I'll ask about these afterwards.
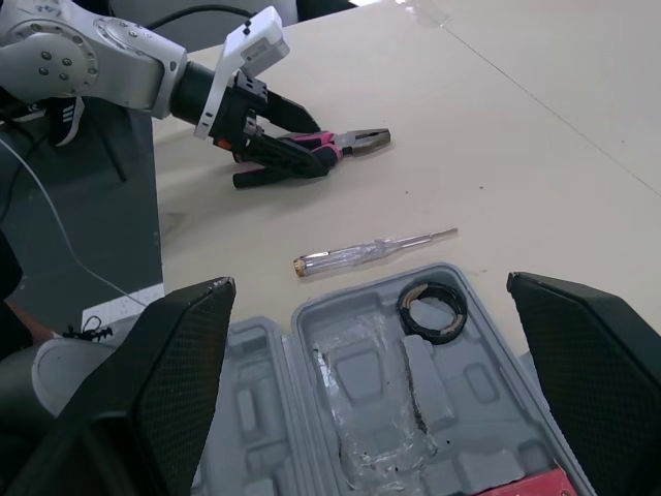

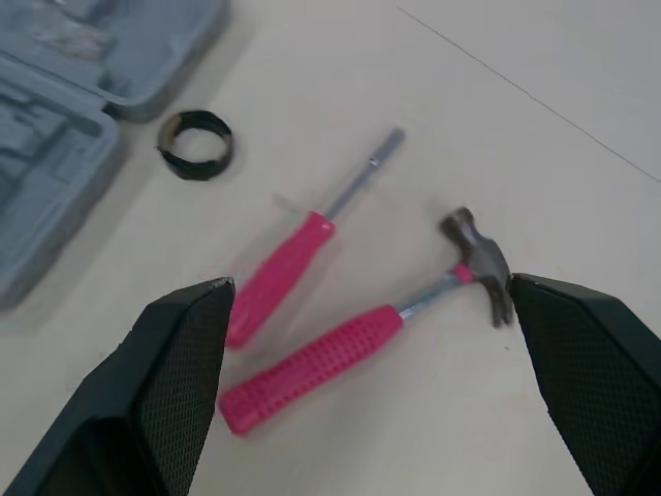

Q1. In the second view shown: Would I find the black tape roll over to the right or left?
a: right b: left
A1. b: left

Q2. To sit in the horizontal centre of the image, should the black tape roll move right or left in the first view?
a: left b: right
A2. a: left

